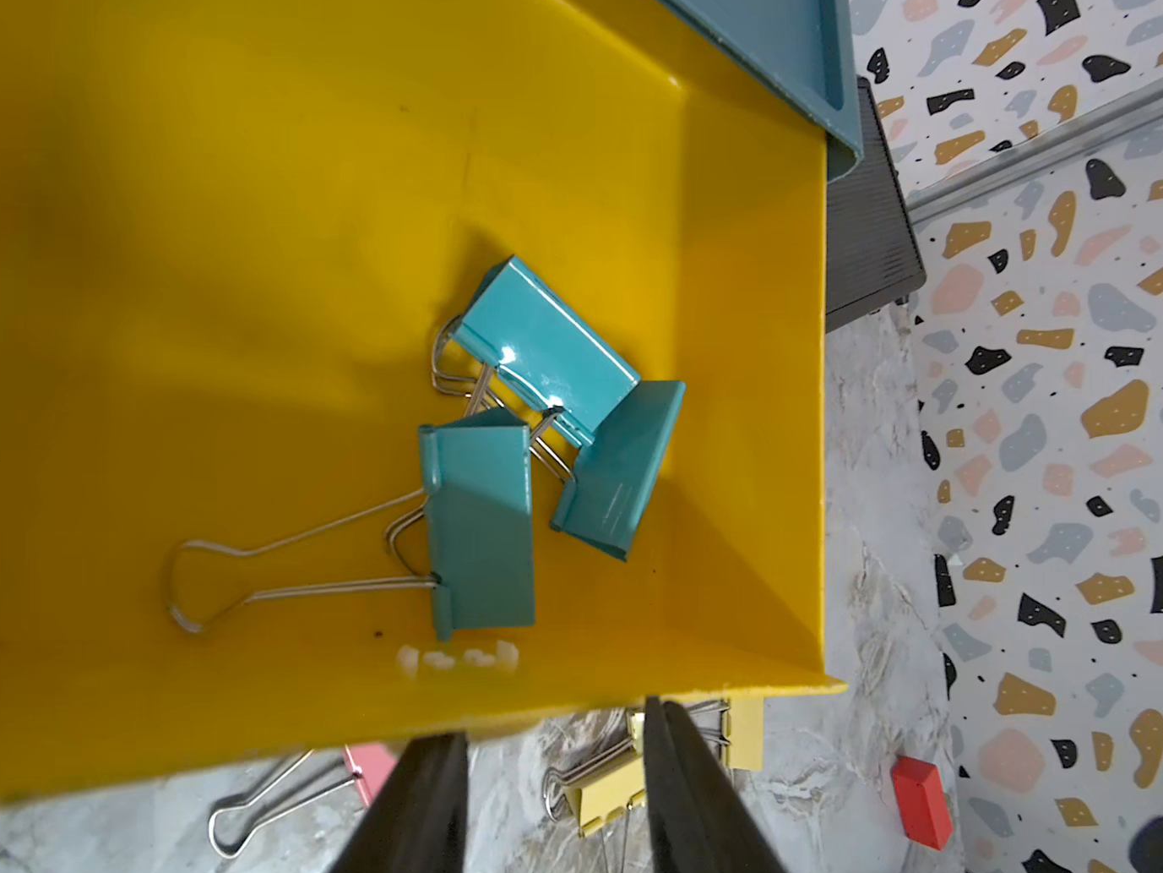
Question: Tap the red block at (926,814) on its right side, camera view. Does the red block at (926,814) end up closer or farther, relative to the teal clip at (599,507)?
Answer: Closer

Question: If a banner gradually covered the image from the top down, which of the teal clip or the red block at (926,814) would be hidden first?
Answer: The teal clip

Question: If the camera were centred on the red block at (926,814) and should pan to centre the teal clip, which pan direction would be an error, left or right?
Answer: Right

